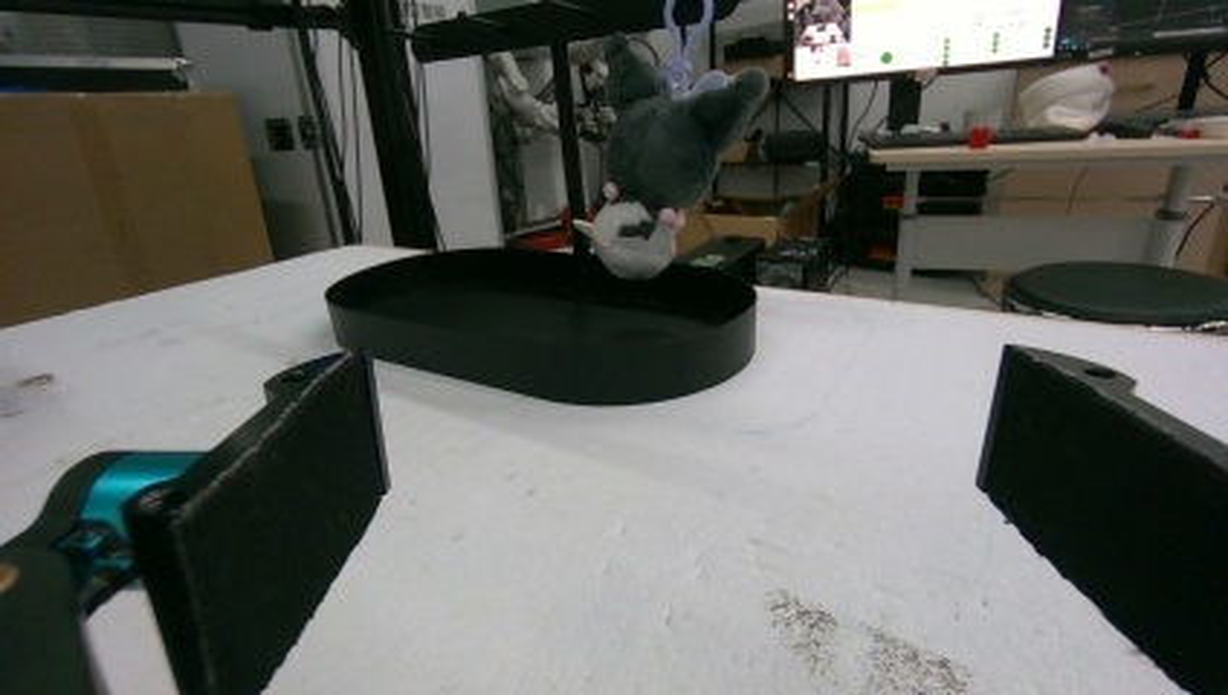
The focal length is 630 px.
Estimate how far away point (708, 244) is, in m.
1.928
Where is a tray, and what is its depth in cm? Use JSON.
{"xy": [522, 322], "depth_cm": 41.7}
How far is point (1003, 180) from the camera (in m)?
1.905
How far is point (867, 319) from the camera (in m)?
0.383
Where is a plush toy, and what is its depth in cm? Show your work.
Position in the image: (676, 128)
Edges: (631, 279), (677, 97)
Size in pixels = sqrt((677 - 631)**2 + (279 - 97)**2) = 188 px
Real size ~ 10.4 cm
Depth = focal length * real size / size in pixels = 630 * 10.4 / 188 = 34.9 cm
